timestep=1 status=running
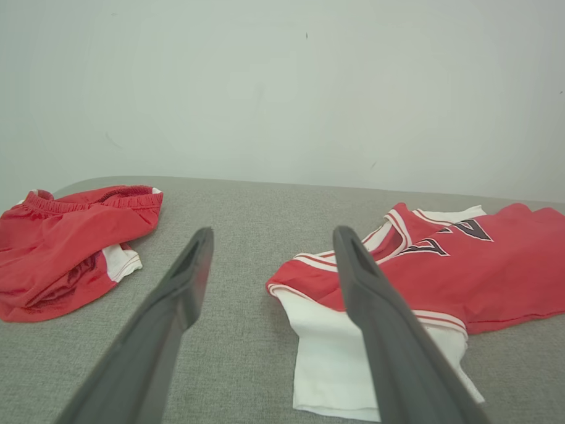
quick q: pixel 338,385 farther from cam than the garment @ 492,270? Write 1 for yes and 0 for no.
0
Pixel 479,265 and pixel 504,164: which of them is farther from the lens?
When pixel 479,265 and pixel 504,164 are compared by camera distance, the farther is pixel 504,164.
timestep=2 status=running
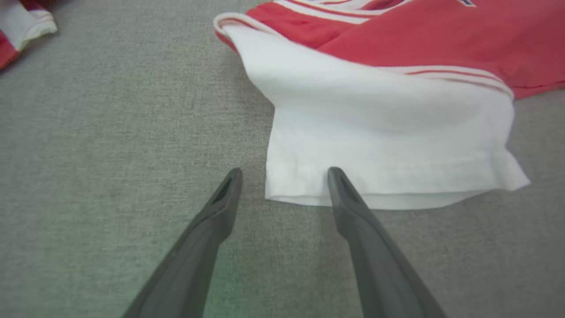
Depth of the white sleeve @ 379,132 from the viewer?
The white sleeve @ 379,132 is at a depth of 115 millimeters.
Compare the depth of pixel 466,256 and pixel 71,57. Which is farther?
Between pixel 466,256 and pixel 71,57, the one lying at greater depth is pixel 71,57.
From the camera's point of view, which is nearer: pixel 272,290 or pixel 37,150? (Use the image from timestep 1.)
Of pixel 272,290 and pixel 37,150, the one in front from the camera's view is pixel 272,290.
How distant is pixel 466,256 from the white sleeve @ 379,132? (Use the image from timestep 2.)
The distance from the white sleeve @ 379,132 to pixel 466,256 is 78 millimeters.
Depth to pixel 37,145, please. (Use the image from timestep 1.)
Looking through the camera, pixel 37,145 is about 660 millimeters away.
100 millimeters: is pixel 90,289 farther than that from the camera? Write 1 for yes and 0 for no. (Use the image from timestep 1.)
1
